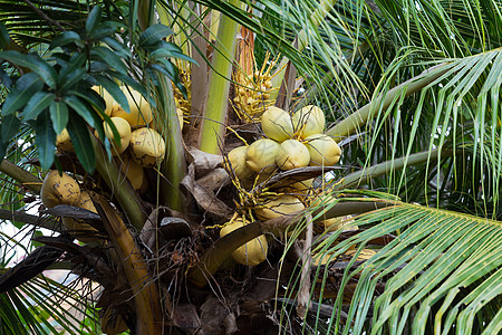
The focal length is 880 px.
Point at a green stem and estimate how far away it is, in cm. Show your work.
Location: (174, 150)
Opposite edges: (165, 78), (174, 209)
Apparent size = sqrt((174 - 165)^2 + (209 - 78)^2) = 131 px
Real size ≈ 62.3 cm
Depth = focal length * real size / apparent size = 880 * 62.3 / 131 = 418.5 cm
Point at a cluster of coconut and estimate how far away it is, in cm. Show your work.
Location: (283, 156)
Opposite edges: (235, 260), (310, 105)
Apparent size = sqrt((310 - 235)^2 + (260 - 105)^2) = 172 px
Real size ≈ 81.0 cm
Depth = focal length * real size / apparent size = 880 * 81.0 / 172 = 414.4 cm
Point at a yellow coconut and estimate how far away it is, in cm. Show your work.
Location: (279, 208)
Opposite edges: (256, 213), (302, 203)
Apparent size = sqrt((302 - 256)^2 + (213 - 203)^2) = 47 px
Real size ≈ 22.4 cm
Depth = focal length * real size / apparent size = 880 * 22.4 / 47 = 419.4 cm
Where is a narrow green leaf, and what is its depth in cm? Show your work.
Location: (45, 141)
Opposite edges: (44, 112), (46, 170)
Apparent size = sqrt((46 - 44)^2 + (170 - 112)^2) = 58 px
Real size ≈ 18.1 cm
Depth = focal length * real size / apparent size = 880 * 18.1 / 58 = 274.6 cm
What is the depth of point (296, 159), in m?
4.050
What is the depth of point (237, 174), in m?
4.240
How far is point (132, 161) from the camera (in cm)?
414.8
